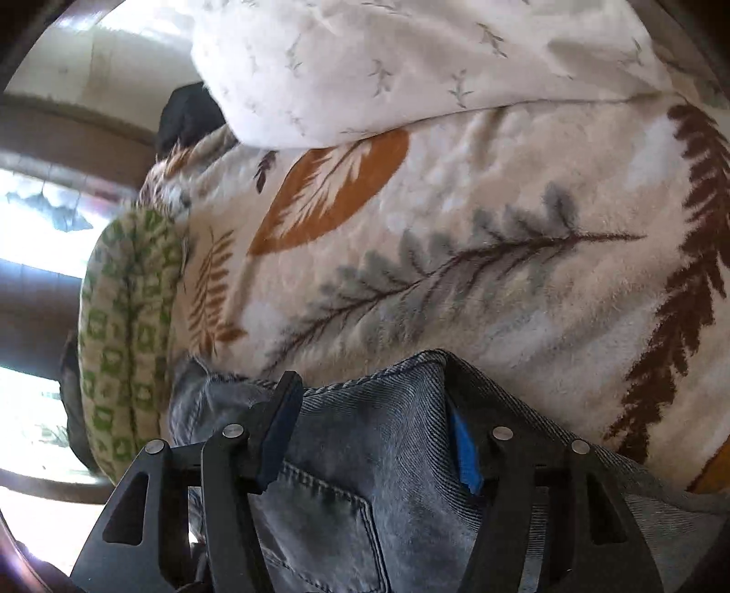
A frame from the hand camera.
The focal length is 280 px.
Ranking the point at 304,499 and the point at 125,238 by distance from the camera, which comes out farther?
The point at 125,238

The cream leaf-patterned blanket at pixel 456,254 and the point at 552,495: which is further from the camera?
The cream leaf-patterned blanket at pixel 456,254

Please report the distance between the lens and the point at 538,237. Round it.
4 in

More than 20 in between the camera and the point at 195,100?
No

Checking: how far is the point at 586,424 from my camera right now? Round it.
3 in

In this picture, how far from the camera is the point at 306,153? Round it.
9 in

